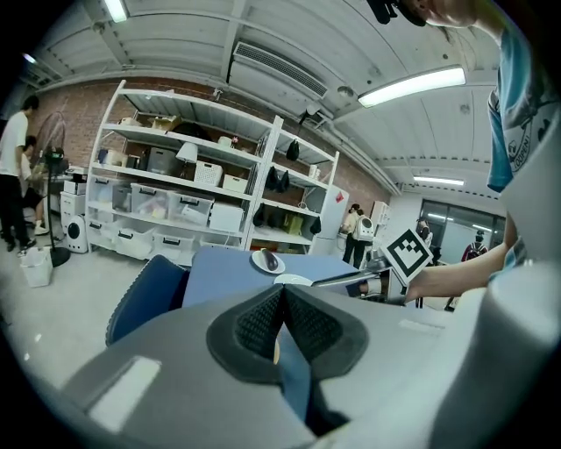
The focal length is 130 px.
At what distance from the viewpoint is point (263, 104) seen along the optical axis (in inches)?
63.92

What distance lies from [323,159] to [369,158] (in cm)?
137.1

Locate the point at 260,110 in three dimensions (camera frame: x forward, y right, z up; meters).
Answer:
(1.676, -0.330, 1.698)

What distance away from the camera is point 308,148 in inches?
61.75

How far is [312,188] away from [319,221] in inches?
24.71

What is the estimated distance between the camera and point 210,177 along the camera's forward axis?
1.165 m

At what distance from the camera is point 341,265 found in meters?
0.703

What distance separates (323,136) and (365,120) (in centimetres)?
80.2

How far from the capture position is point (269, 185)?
1.373 metres

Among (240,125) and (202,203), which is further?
(240,125)

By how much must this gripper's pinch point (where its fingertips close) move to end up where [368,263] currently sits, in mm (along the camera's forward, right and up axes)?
(101, 149, -24)

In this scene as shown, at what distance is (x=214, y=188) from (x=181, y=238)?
58.4cm

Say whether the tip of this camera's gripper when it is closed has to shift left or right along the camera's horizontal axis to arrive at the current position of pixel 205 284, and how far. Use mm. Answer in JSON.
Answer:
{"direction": "left", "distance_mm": 201}

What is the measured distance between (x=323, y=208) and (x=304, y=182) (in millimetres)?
468

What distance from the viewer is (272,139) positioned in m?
1.284

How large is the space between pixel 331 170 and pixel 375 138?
153.4cm

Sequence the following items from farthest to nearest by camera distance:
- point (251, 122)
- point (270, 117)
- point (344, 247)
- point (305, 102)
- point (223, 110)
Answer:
1. point (344, 247)
2. point (270, 117)
3. point (305, 102)
4. point (251, 122)
5. point (223, 110)

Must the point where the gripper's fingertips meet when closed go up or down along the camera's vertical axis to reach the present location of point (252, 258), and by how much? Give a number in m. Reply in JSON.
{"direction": "down", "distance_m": 0.085}

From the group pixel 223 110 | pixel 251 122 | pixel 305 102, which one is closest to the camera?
pixel 223 110

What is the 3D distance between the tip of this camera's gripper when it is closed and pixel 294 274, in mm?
399

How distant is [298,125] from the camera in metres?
1.991

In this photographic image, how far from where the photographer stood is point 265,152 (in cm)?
128.5

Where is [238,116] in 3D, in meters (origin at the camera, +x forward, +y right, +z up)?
(1.103, -0.441, 1.070)

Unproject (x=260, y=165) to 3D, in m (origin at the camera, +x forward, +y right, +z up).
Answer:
(1.302, -0.223, 0.581)

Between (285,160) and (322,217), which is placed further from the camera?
(285,160)

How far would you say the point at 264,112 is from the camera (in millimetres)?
1704

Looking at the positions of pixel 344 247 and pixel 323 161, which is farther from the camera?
pixel 344 247
